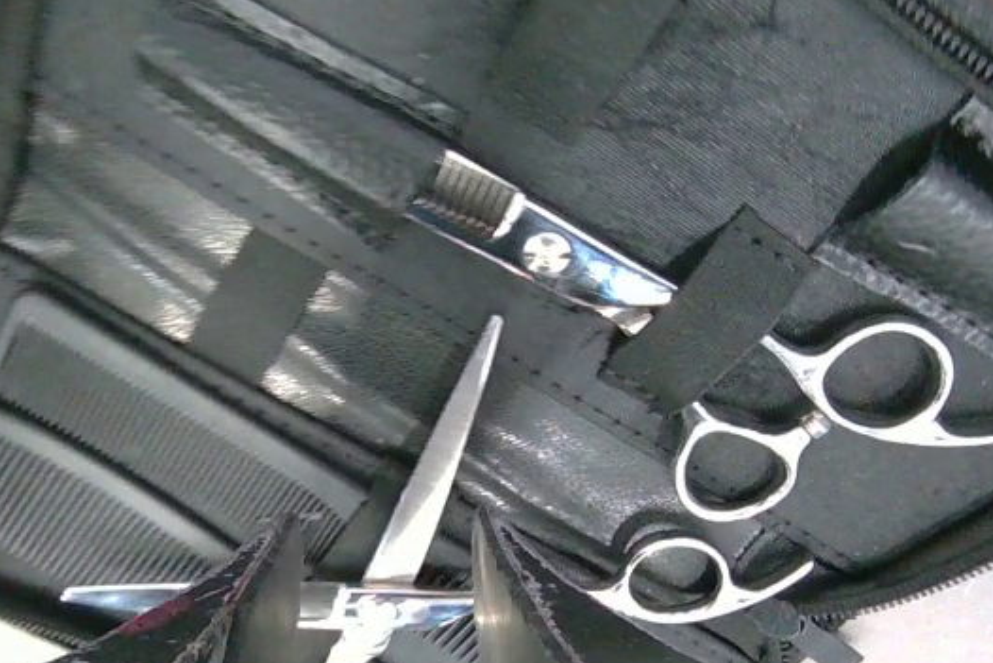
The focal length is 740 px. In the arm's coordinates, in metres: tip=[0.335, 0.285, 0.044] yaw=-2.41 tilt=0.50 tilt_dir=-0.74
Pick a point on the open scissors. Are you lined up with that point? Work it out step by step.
Open scissors: at (442, 448)
Spot straight below the gripper: (392, 490)
Offset right in the image ≈ 0.011 m
Offset up in the image ≈ 0.010 m
Image right, in the arm's axes = (cos(yaw), sin(yaw)) = (cos(-2.41), sin(-2.41)) = (-0.744, -0.668)
Image up, in the arm's axes = (-sin(yaw), cos(yaw)) = (0.668, -0.744)
Move = offset right · image right + offset up · image up = 0.011 · (-0.744, -0.668) + 0.010 · (0.668, -0.744) = (-0.002, -0.015) m
Target = tip + move = (0.335, 0.285) + (-0.002, -0.015) = (0.333, 0.270) m
Length of the move = √((-0.002)² + (-0.015)²) = 0.015 m
Lined up (within 0.02 m)? 0.015 < 0.02, so yes
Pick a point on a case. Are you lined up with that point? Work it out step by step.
Case: at (85, 212)
Spot straight below the gripper: (392, 490)
Offset right in the image ≈ -0.062 m
Offset up in the image ≈ 0.058 m
Image right, in the arm's axes = (cos(yaw), sin(yaw)) = (cos(-2.41), sin(-2.41)) = (-0.744, -0.668)
Image up, in the arm's axes = (-sin(yaw), cos(yaw)) = (0.668, -0.744)
Move = offset right · image right + offset up · image up = -0.062 · (-0.744, -0.668) + 0.058 · (0.668, -0.744) = (0.085, -0.002) m
Target = tip + move = (0.335, 0.285) + (0.085, -0.002) = (0.420, 0.283) m
Length of the move = √(0.085² + (-0.002)²) = 0.085 m
Lined up (within 0.02 m)? 0.085 ≥ 0.02, so no
